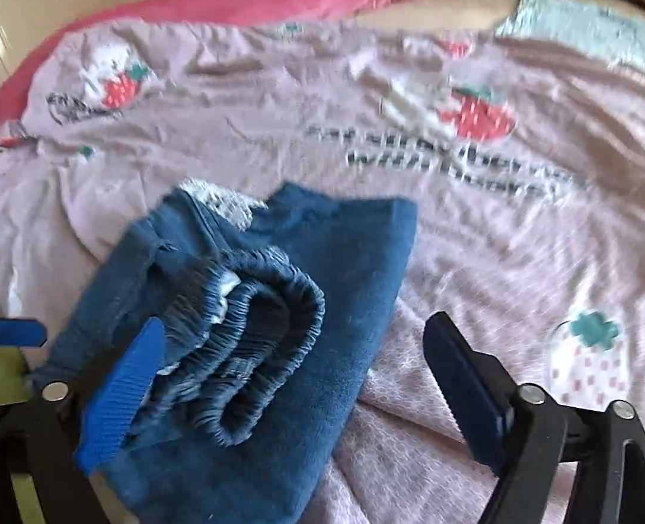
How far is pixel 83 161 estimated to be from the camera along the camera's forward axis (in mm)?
417

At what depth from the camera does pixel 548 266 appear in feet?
0.672

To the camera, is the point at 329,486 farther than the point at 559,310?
No

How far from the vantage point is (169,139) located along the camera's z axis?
1.317 ft

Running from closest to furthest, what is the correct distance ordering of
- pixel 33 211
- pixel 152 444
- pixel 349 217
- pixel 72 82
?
pixel 152 444 < pixel 349 217 < pixel 33 211 < pixel 72 82

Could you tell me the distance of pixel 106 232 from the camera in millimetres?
295

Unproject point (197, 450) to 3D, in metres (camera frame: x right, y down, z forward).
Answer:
(-0.062, 0.100, 0.164)

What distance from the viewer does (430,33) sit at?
0.512 m

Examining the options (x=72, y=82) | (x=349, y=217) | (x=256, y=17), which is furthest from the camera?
(x=256, y=17)

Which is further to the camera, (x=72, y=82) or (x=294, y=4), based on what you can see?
(x=294, y=4)

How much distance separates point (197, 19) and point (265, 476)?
2.613 feet

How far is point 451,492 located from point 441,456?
19mm

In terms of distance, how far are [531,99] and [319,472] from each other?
0.403 meters

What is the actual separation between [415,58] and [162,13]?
1.914 feet

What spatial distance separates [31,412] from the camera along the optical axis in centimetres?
5.7

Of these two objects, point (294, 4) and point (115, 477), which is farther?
point (294, 4)

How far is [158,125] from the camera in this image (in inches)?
16.51

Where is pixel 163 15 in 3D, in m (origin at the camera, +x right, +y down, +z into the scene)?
(-0.341, -0.534, 0.608)

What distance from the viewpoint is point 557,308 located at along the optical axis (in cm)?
18.1

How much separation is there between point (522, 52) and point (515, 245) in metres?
0.423

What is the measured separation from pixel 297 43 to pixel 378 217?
47.2cm

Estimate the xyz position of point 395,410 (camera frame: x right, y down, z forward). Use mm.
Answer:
(35, 70, 160)

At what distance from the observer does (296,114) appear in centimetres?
37.2
